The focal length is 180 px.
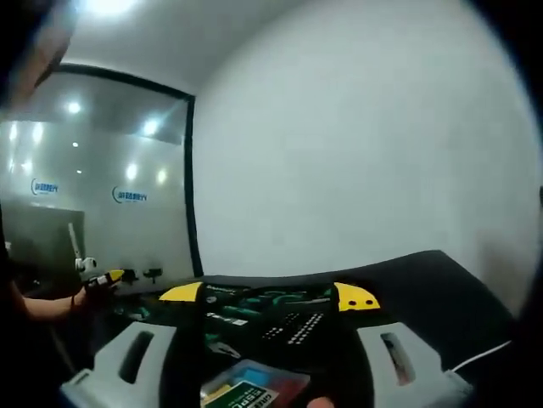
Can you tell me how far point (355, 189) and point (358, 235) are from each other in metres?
0.151

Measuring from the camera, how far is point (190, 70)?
1124 mm

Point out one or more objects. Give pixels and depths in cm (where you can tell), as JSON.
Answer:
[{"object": "flat packet", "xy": [249, 387]}, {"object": "toolbox", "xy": [271, 319], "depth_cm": 22.4}, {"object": "thin white cable", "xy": [484, 354]}]

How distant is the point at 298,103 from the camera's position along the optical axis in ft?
2.260

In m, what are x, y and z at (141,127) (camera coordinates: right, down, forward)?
(-0.929, -0.549, 0.973)

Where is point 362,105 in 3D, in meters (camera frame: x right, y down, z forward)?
(0.336, -0.352, 0.514)

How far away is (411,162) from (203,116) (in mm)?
1358

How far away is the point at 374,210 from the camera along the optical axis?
1.640 feet

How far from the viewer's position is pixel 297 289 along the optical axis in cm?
36.2

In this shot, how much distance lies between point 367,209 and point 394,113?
34.9 centimetres

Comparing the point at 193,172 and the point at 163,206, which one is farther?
the point at 193,172

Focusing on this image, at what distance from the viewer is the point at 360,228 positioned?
527 millimetres

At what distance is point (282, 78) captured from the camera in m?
0.747

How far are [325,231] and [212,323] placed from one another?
0.484 meters

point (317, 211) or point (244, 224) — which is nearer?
point (317, 211)

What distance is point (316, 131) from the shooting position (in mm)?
636

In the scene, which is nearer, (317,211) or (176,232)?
(317,211)

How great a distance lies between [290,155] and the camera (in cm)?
70.8
